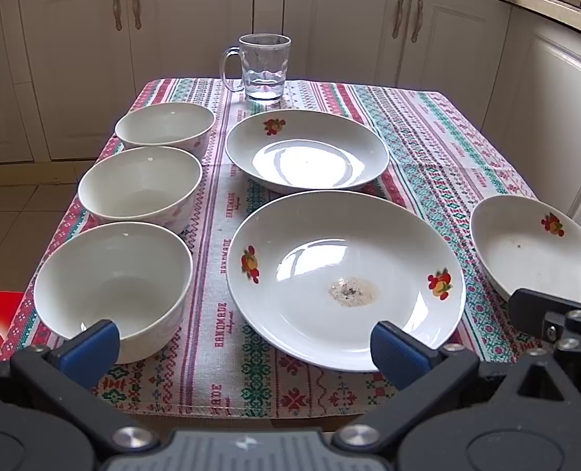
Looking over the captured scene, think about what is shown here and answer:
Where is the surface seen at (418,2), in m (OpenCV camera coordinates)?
(0.400, -0.685, 0.952)

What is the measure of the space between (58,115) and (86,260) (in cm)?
112.9

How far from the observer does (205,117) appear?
1.354 feet

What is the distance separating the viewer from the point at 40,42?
2.976 ft

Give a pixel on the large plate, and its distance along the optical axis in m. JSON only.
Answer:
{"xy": [346, 278], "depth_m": 0.302}

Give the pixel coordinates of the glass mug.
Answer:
[262,66]

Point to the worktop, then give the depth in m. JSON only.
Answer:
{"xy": [446, 134], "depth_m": 0.540}

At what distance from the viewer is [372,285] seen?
0.299 meters

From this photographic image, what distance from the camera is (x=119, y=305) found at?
255 millimetres

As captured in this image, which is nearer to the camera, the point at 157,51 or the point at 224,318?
the point at 224,318

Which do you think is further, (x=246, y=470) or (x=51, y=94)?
(x=51, y=94)

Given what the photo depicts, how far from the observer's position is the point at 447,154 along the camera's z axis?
0.492 m

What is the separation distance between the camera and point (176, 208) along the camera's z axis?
28.4 centimetres

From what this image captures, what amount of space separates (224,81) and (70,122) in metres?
0.822

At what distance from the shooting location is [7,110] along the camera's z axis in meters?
1.035

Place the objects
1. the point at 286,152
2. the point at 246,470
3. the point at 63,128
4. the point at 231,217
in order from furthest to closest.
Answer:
1. the point at 63,128
2. the point at 286,152
3. the point at 231,217
4. the point at 246,470

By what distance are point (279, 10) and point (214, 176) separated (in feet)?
2.630

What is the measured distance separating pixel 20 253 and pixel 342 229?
1102 millimetres

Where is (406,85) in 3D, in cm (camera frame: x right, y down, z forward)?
(38.1, -47.7, 114.0)

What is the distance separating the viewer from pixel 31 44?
35.57 inches
